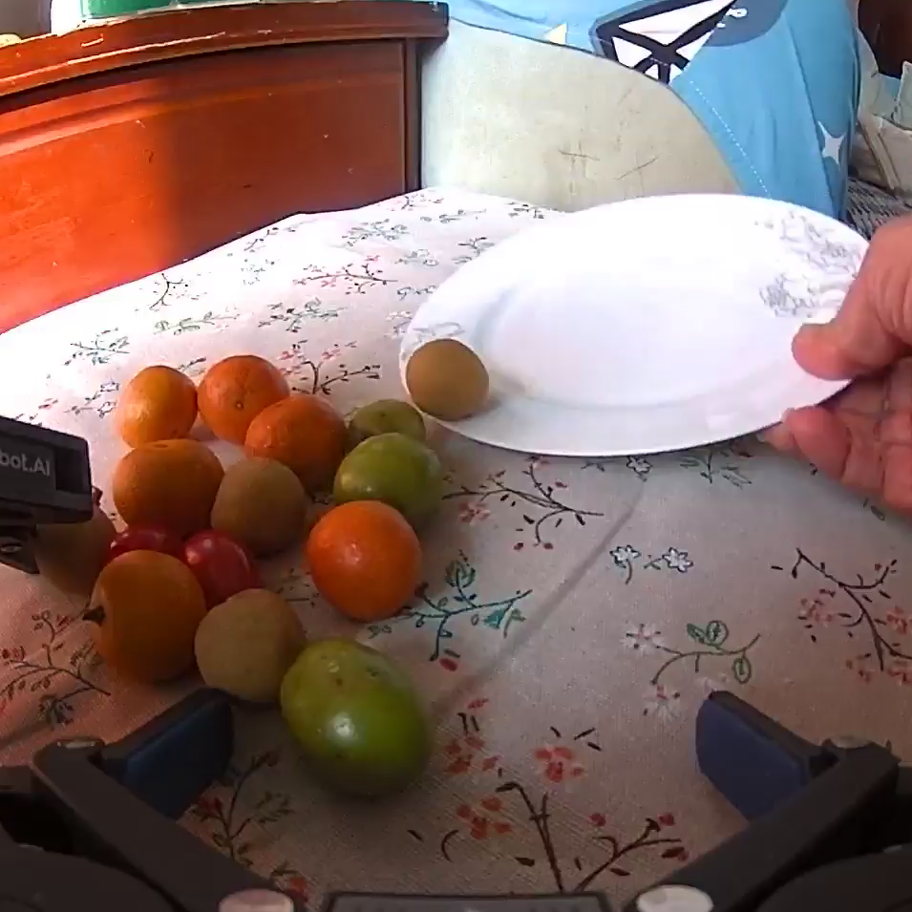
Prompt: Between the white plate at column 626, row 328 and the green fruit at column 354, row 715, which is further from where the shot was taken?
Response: The white plate lies farther out.

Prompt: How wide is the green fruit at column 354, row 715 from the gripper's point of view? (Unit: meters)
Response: Roughly 0.034 m.

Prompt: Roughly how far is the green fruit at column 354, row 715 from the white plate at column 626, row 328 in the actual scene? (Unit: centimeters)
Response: They're about 19.2 cm apart.

